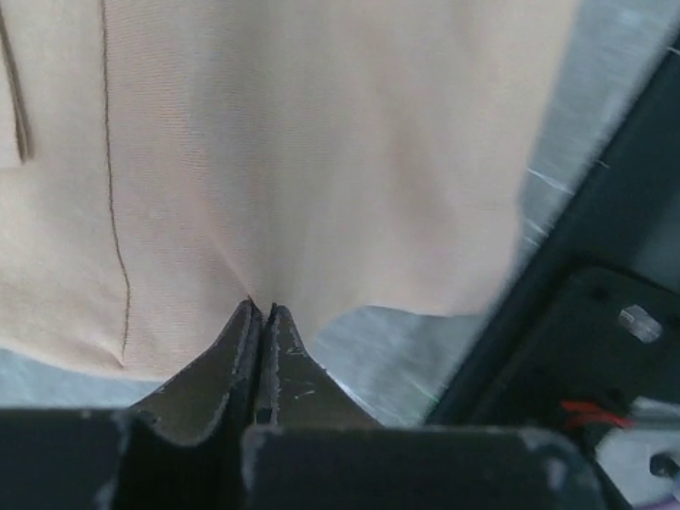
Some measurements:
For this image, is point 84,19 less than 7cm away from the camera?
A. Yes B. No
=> B.
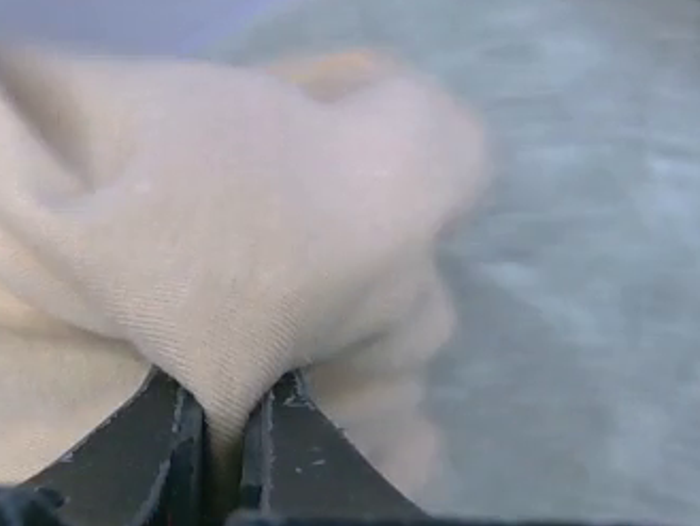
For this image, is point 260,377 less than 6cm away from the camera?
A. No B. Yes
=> A.
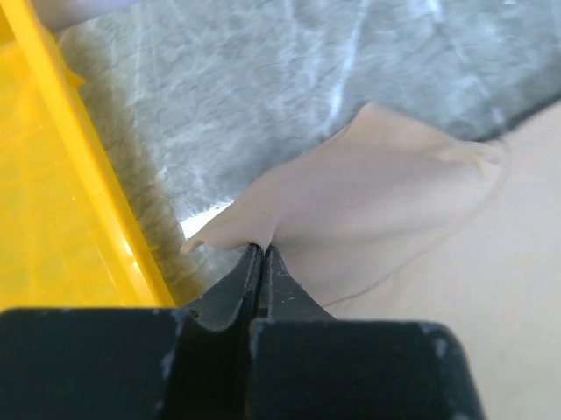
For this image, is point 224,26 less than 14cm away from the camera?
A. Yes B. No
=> B.
